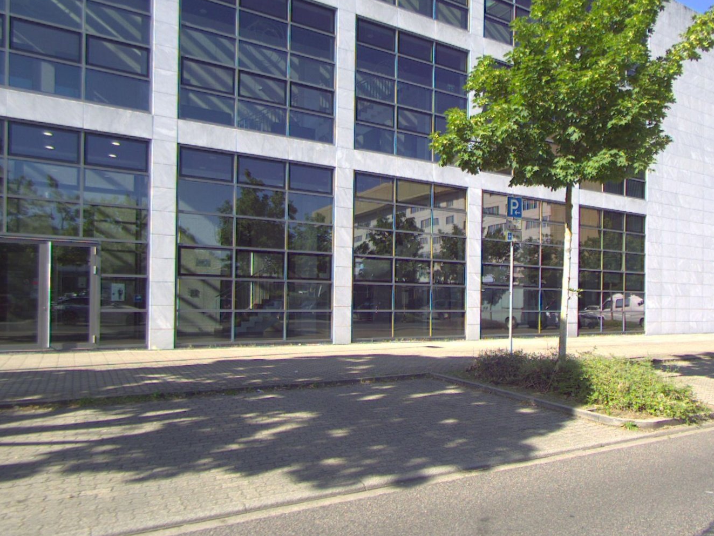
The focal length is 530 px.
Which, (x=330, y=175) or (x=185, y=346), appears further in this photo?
(x=330, y=175)

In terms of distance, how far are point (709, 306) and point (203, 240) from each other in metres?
25.2

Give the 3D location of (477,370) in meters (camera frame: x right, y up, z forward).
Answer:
(2.24, -1.82, 9.63)

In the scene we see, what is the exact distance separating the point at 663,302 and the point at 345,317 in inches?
660

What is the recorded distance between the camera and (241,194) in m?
25.0

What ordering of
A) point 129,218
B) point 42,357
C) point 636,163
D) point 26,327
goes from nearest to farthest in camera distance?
point 636,163 < point 42,357 < point 26,327 < point 129,218

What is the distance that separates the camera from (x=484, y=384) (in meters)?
8.63

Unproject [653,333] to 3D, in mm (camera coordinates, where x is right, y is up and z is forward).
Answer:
(12480, -2627, 21448)

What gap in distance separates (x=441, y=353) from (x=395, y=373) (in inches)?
123

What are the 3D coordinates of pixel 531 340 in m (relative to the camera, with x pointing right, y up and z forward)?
(5.75, -2.29, 17.05)

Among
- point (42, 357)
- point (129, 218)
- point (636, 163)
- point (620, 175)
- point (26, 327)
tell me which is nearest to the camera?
point (636, 163)

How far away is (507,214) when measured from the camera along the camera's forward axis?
1082 centimetres

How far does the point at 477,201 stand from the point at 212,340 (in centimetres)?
1040

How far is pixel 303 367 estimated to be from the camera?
10.2m

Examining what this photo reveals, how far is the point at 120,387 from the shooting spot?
794 centimetres

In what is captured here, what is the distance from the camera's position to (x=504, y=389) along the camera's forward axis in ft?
26.9

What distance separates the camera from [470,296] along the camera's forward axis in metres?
19.0

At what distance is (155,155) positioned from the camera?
47.2ft

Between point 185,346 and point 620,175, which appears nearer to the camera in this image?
point 620,175

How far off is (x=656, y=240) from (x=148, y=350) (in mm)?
22469

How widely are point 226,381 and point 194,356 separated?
135 inches

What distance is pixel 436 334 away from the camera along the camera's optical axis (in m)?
18.3

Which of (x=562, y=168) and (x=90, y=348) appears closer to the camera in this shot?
(x=562, y=168)
